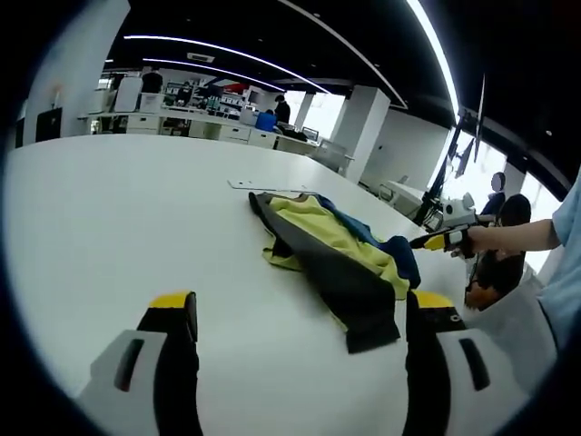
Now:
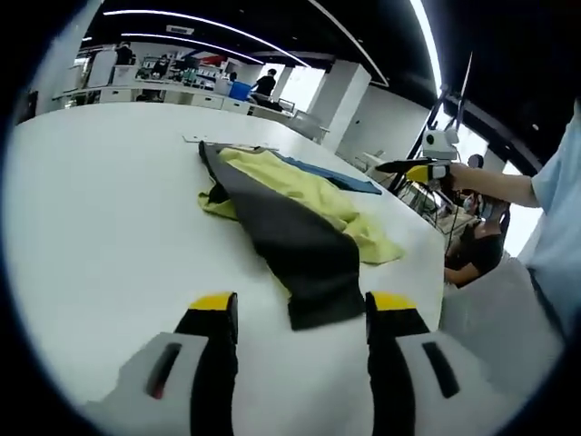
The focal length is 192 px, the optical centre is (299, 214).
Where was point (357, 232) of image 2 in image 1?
[391, 275]
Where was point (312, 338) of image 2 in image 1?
[363, 358]
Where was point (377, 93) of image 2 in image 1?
[397, 116]
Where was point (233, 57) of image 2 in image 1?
[255, 85]
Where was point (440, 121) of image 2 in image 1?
[460, 143]
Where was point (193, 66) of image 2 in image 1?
[217, 94]
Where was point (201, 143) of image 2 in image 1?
[251, 193]
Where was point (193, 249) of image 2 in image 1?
[270, 298]
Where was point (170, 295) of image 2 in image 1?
[259, 336]
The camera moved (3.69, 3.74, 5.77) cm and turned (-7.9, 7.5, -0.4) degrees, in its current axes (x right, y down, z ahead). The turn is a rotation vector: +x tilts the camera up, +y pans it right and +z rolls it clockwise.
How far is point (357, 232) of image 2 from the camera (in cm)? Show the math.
In image 1: (391, 275)
Lens distortion: too large to triangulate
Depth by eye ≈ 26.0 cm
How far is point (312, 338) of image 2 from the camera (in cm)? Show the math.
In image 1: (363, 358)
Lens distortion: too large to triangulate
Depth by eye ≈ 13.5 cm
